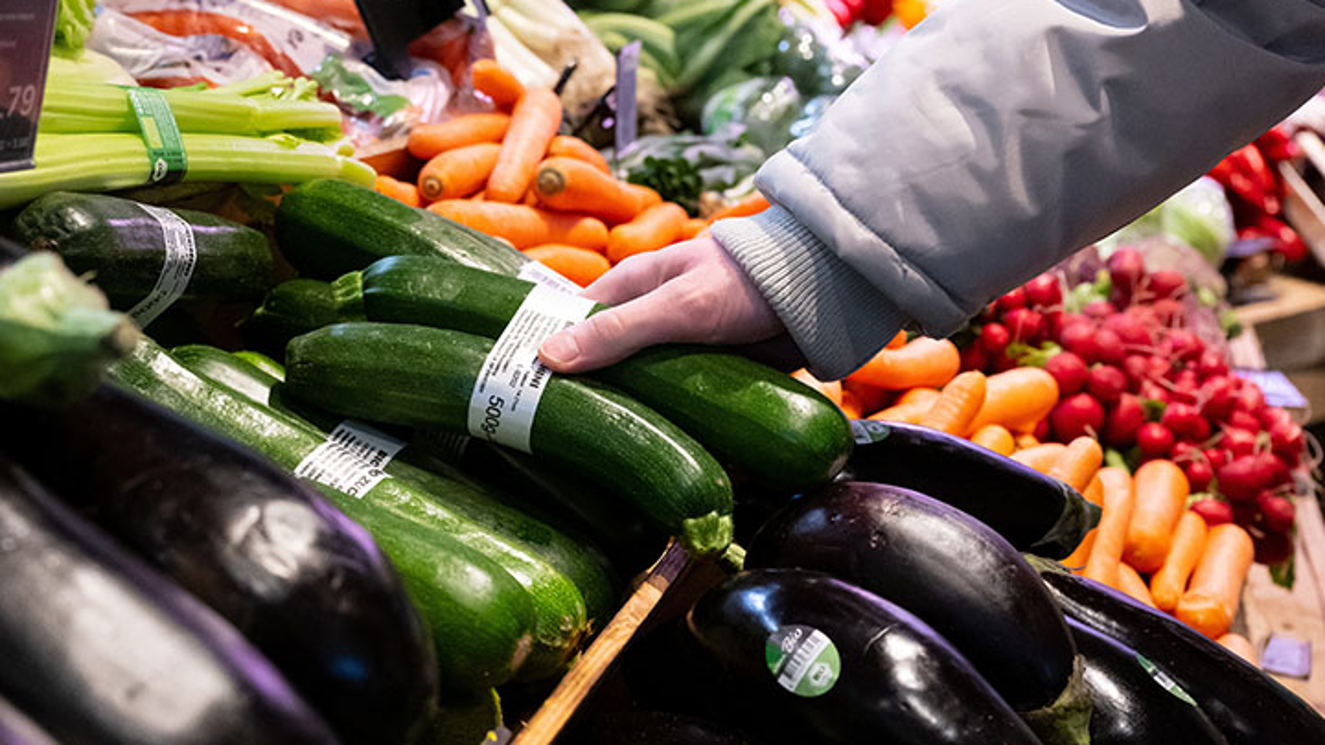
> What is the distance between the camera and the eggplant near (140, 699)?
Around 14.4 in.
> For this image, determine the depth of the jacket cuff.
Somewhere near 25.8 in.
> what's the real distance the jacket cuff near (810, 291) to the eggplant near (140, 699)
My estimate is 15.3 in.
